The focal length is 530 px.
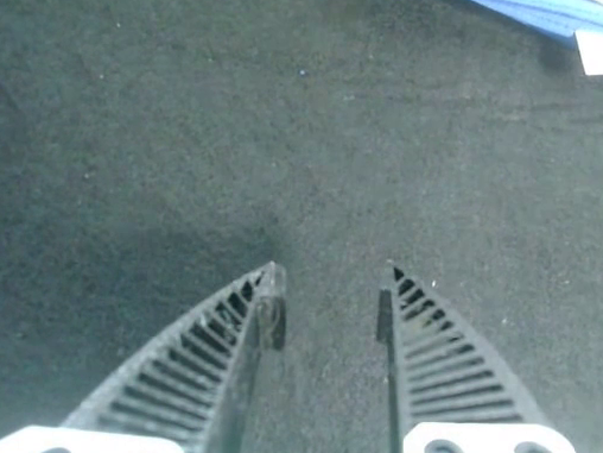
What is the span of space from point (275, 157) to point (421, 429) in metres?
0.12

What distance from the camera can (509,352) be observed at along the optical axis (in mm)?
177

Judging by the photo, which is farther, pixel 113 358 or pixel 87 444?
pixel 113 358

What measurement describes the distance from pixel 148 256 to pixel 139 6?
0.09 m

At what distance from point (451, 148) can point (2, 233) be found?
15.0cm

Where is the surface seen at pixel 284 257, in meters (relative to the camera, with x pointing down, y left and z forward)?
(0.010, 0.006, 0.174)

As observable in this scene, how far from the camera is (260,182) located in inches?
7.06

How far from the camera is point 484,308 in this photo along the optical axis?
17.9 centimetres

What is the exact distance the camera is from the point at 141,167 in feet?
0.57

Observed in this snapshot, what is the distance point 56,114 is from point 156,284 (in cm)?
6.5

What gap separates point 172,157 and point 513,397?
0.420 ft

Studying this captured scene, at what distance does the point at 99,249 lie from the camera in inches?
6.52

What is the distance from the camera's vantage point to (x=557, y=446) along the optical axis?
78 millimetres

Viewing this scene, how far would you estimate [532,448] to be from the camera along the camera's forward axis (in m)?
0.08

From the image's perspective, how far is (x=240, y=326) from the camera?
11.1 centimetres

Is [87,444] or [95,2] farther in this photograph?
[95,2]

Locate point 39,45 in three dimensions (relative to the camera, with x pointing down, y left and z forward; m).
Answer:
(-0.060, 0.087, 0.181)

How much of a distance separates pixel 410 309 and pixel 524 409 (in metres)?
0.03

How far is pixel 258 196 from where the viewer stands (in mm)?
178

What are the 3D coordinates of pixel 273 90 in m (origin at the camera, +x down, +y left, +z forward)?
(-0.048, 0.010, 0.190)

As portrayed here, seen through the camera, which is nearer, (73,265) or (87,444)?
(87,444)
